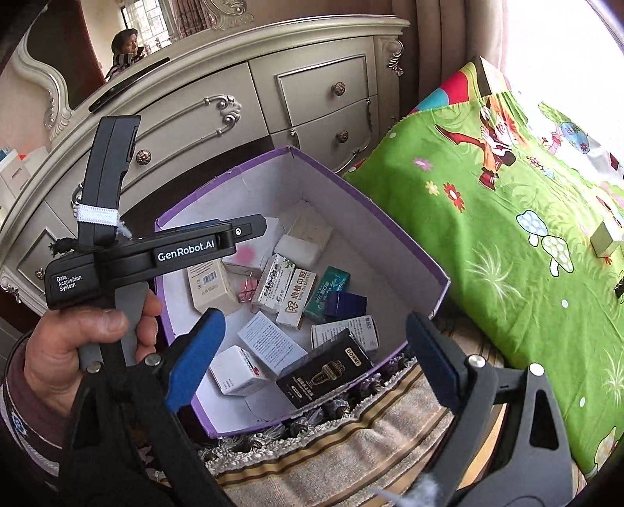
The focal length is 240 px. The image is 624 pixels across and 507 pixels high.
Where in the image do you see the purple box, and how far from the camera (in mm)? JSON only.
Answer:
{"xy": [394, 230], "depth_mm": 228}

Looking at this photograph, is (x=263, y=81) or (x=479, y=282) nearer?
(x=479, y=282)

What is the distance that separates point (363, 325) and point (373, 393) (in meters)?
0.095

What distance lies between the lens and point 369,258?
12.42 inches

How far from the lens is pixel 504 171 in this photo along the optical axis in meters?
0.260

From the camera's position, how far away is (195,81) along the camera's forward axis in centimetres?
28.1

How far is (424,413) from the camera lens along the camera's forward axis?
0.373 ft

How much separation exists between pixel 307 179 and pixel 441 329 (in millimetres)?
280

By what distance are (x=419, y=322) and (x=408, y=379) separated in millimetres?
90

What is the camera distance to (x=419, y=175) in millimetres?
229

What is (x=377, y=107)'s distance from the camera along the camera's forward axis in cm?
49.6

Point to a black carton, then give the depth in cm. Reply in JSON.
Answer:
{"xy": [324, 373], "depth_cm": 18.7}

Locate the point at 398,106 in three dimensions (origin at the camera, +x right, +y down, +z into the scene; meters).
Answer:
(0.207, -0.339, 0.507)

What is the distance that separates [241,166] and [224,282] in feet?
0.562

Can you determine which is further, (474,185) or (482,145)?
(482,145)

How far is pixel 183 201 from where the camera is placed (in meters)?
0.310

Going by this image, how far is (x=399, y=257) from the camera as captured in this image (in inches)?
9.42

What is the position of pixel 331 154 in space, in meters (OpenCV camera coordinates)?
(0.034, -0.189, 0.496)

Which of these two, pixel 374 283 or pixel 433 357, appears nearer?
pixel 433 357
